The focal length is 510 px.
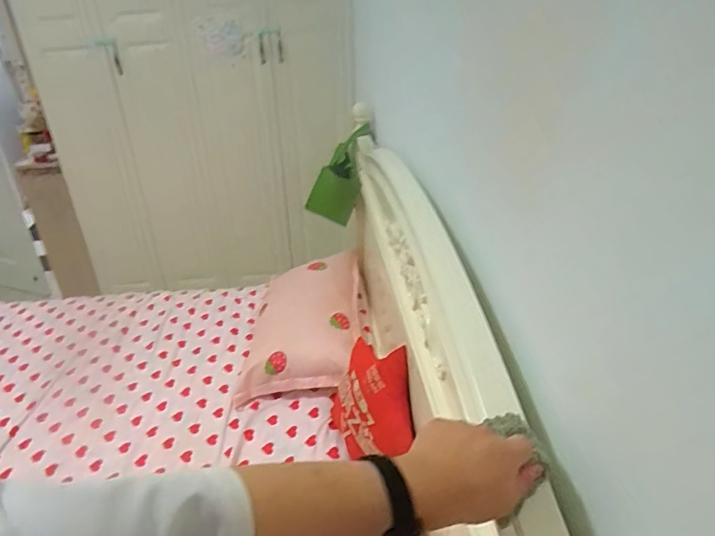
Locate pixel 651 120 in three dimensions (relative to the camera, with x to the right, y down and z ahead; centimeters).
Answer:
(46.0, -23.3, 85.6)

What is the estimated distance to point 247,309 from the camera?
1969 millimetres

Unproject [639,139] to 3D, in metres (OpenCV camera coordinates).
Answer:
(0.450, -0.207, 0.874)

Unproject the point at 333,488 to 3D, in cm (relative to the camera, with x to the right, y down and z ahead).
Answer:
(-2.0, 17.8, 41.5)

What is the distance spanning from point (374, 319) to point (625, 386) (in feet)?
3.204

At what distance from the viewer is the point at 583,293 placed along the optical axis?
955 millimetres

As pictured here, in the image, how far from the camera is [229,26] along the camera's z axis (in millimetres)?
2149

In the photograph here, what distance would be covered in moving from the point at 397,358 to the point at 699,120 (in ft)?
2.447

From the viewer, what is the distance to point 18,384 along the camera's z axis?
1640 mm

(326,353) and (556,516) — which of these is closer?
(556,516)

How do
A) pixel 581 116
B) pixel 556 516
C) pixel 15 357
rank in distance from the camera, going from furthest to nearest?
pixel 15 357
pixel 581 116
pixel 556 516

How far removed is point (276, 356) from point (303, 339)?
0.124 m

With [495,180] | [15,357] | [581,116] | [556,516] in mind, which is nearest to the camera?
[556,516]

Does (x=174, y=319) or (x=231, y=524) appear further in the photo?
(x=174, y=319)

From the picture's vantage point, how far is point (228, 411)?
1527mm

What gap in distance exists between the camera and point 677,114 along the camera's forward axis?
832 mm

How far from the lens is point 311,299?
1.806m

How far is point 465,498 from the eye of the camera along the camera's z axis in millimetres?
460

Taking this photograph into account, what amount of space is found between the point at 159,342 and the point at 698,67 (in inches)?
65.93

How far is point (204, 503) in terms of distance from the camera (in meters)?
0.351

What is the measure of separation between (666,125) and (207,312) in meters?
1.600

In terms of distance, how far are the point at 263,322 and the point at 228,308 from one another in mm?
252

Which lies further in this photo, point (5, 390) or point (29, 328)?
point (29, 328)
